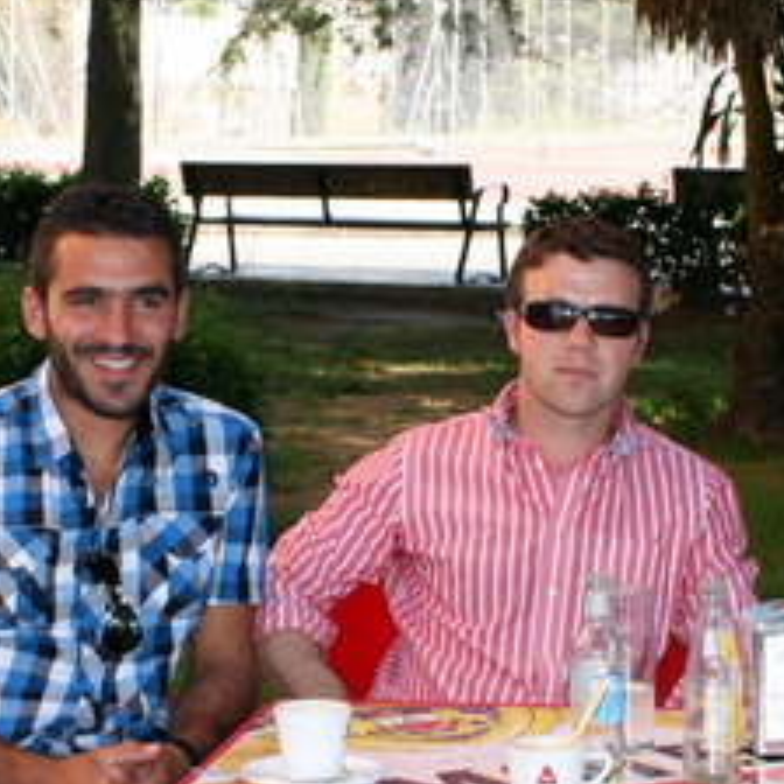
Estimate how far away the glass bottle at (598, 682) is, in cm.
319.3
